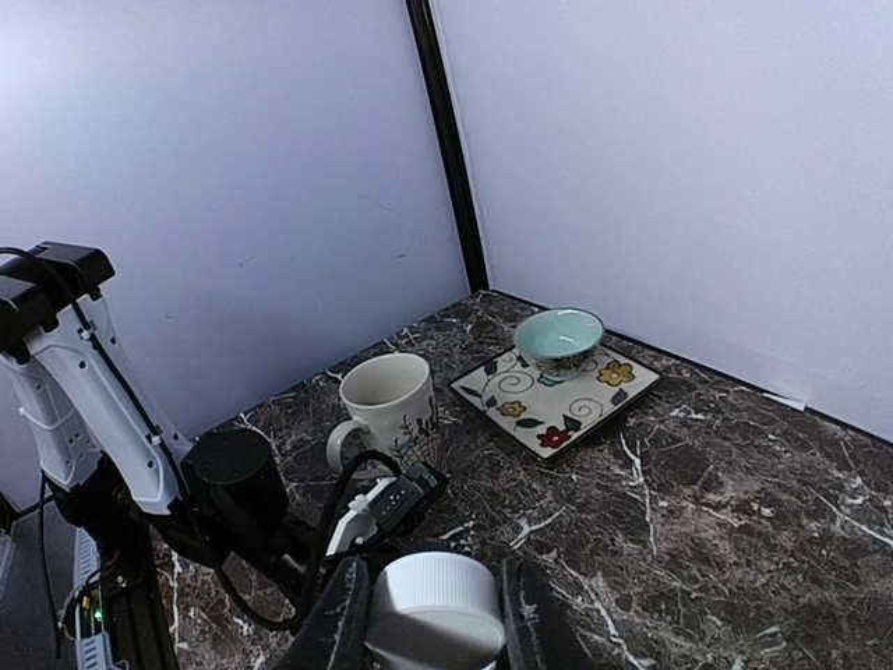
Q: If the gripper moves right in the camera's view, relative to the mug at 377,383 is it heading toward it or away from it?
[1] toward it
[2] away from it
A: 2
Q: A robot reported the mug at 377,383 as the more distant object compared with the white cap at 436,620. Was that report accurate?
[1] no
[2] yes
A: 2
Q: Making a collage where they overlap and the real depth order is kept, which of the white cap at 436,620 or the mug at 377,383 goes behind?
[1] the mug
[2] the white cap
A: 1
